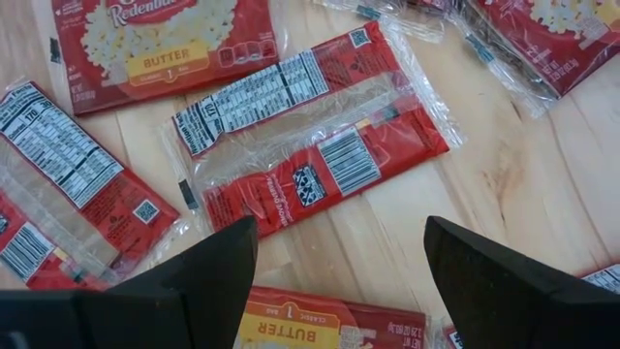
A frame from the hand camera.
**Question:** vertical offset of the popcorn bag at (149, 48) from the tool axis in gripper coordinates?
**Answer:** 6.5 centimeters up.

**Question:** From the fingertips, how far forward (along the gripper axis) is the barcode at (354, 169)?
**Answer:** 9.6 centimeters.

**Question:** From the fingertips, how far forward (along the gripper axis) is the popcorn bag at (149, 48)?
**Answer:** 16.3 centimeters.

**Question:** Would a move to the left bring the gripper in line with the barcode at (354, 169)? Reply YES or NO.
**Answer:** NO.

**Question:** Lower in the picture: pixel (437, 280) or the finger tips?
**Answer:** Pixel (437, 280).

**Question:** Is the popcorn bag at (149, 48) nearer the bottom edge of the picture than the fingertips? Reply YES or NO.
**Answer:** NO.

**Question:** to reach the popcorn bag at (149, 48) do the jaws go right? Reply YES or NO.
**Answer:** NO.

